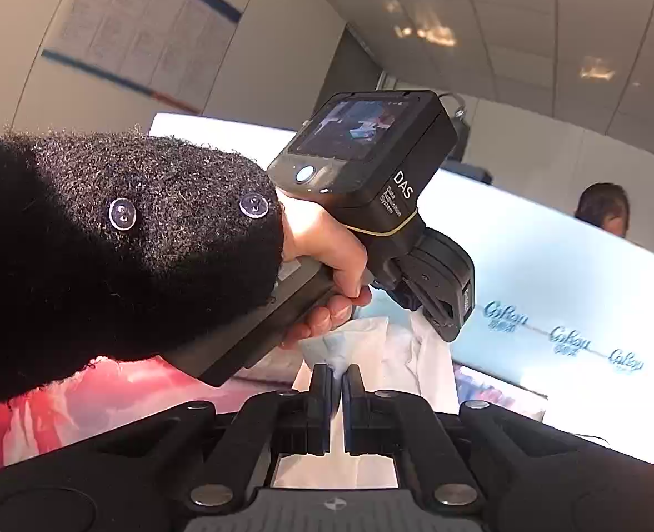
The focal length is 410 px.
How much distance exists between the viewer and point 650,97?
7.619 ft

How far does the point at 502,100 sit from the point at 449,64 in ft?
2.473

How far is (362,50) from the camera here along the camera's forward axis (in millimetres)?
3778

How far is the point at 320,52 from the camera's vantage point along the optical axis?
3.259m

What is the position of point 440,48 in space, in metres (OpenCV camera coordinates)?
(1.026, -1.978, 3.299)

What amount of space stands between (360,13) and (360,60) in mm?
699

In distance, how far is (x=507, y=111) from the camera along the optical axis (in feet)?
12.699

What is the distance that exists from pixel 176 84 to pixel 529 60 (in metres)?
2.707

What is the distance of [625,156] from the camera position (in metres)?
3.280

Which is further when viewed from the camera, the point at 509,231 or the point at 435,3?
the point at 435,3

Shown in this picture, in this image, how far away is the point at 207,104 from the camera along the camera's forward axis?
8.222ft

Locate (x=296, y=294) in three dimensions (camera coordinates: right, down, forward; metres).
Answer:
(-0.013, 0.013, 0.181)

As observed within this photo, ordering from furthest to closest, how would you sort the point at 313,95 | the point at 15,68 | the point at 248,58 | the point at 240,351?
the point at 313,95 > the point at 248,58 > the point at 15,68 > the point at 240,351

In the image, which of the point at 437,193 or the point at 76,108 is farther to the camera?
the point at 76,108

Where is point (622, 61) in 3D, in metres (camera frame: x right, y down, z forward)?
(2.104, -1.479, 2.139)

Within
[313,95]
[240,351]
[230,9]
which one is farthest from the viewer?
[313,95]

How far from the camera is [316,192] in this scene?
0.574ft

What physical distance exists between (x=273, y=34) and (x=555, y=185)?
116.19 inches

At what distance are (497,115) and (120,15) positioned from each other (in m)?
3.639

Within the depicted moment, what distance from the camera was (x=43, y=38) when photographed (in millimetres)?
1404

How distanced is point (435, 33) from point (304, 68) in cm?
116.2

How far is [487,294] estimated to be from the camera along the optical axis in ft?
1.482
